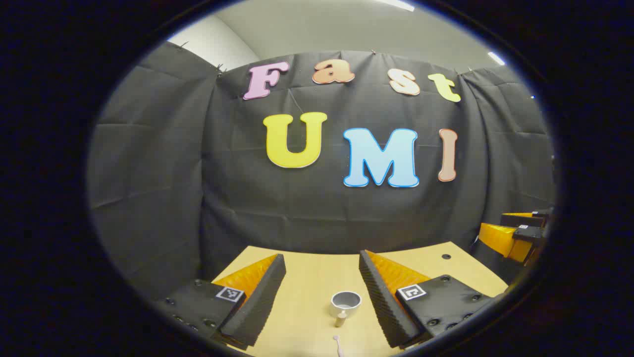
> What's the distance from my viewpoint to the spot at [321, 145]? Round it.
31 inches
> Looking at this photo, what's the depth of the spot at [410, 199]? Round it.
28 inches
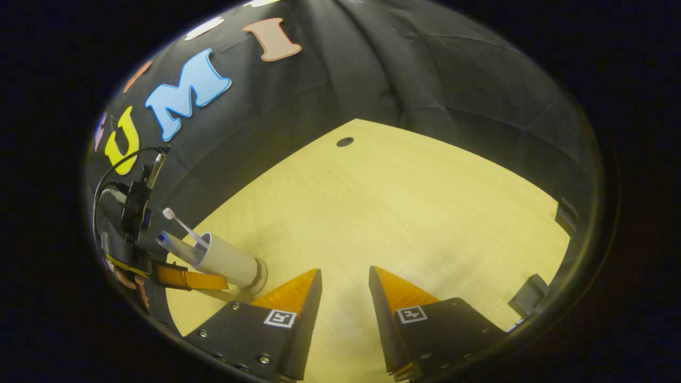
> What's the distance from my viewpoint to the spot at [241, 223]? Round it.
15 inches
> Looking at this photo, what's the depth of the spot at [325, 121]? Round it.
21 inches
